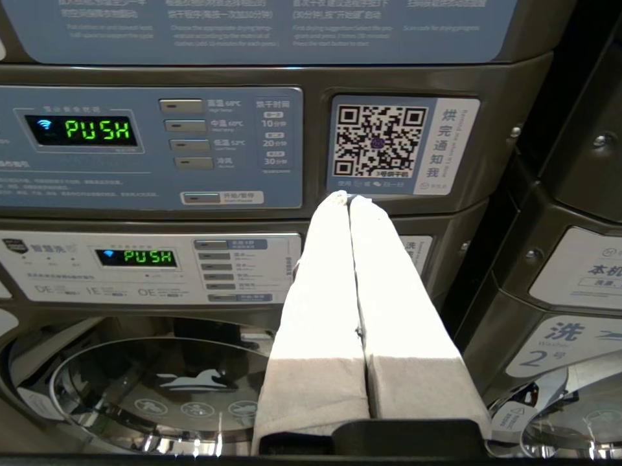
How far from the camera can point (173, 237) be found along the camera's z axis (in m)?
0.37

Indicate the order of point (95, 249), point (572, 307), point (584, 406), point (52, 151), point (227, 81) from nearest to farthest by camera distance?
1. point (227, 81)
2. point (52, 151)
3. point (95, 249)
4. point (572, 307)
5. point (584, 406)

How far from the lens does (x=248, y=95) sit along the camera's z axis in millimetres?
271

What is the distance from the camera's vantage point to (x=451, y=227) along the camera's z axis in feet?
1.25

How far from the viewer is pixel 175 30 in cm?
24.2

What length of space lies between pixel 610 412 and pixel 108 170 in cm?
80.2

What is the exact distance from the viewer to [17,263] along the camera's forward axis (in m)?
0.40

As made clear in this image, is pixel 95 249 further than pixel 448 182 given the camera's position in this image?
Yes

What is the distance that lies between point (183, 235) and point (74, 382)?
429mm

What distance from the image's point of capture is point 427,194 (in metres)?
0.35

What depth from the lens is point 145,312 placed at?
0.45 meters

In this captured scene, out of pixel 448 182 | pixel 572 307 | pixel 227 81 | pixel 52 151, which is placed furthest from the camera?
pixel 572 307

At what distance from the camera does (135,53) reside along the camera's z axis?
25.1 cm

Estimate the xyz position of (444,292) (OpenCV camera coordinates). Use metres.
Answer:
(0.149, 0.066, 0.476)

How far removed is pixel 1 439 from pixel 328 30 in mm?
978

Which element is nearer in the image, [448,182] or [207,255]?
[448,182]

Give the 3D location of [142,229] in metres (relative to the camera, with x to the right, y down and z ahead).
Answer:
(-0.141, -0.003, 0.359)

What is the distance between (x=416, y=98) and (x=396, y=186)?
77 mm

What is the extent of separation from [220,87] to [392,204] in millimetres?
164

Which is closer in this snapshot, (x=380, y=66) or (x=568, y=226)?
(x=380, y=66)

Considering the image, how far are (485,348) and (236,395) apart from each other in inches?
14.35

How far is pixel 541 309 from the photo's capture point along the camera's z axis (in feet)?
1.52

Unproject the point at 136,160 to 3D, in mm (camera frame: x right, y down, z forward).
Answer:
(-125, -52, 306)
